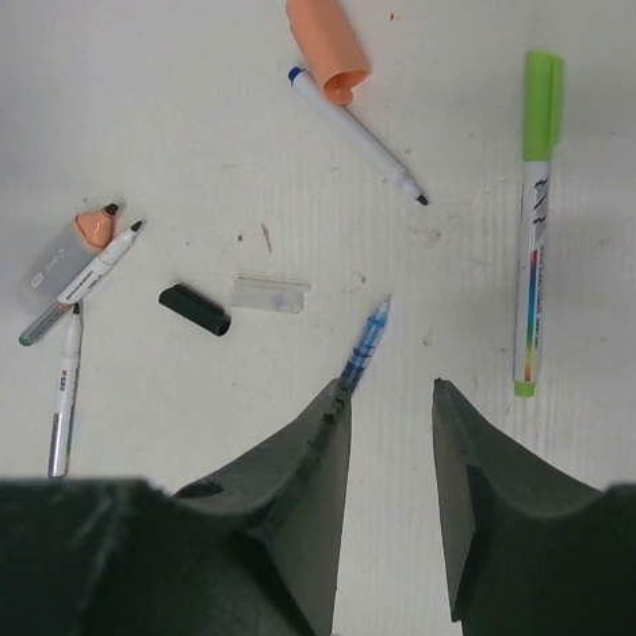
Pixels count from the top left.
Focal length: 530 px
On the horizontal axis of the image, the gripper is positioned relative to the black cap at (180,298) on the right.
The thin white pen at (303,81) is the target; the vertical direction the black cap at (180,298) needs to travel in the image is up.
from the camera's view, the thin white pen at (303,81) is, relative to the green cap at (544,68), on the left.
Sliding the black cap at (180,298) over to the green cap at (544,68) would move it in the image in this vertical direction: up.
